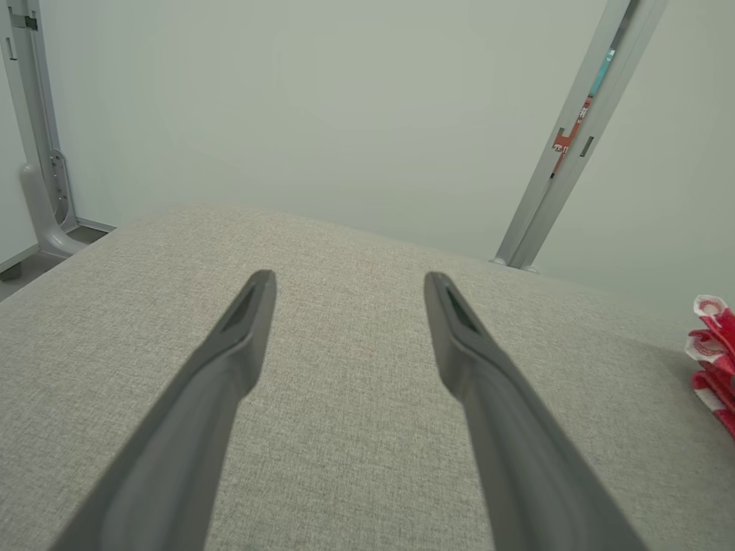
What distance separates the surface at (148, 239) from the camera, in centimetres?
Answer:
35.3
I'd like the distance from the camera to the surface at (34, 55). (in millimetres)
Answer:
638
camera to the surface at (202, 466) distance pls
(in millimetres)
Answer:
61
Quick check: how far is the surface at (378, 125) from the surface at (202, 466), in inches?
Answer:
26.9
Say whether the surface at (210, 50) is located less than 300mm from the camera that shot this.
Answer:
No.
